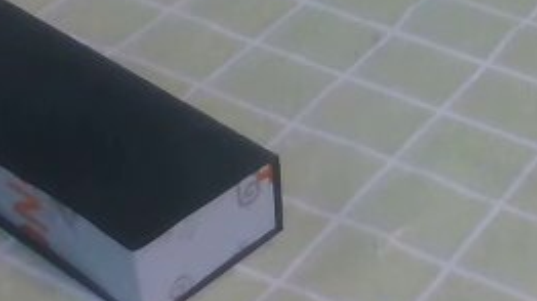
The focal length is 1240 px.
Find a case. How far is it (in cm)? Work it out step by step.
Position in the image: (52, 125)
Edge pixels: (0, 225), (114, 62)
Apparent size = √((114 - 0)² + (225 - 62)²) = 199 px
Physical size ≈ 7.5 cm
Depth = focal length × physical size / apparent size = 1240 × 7.5 / 199 = 46.7 cm
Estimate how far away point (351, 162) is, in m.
0.526
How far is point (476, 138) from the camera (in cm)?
53.8
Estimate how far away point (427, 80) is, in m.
0.571
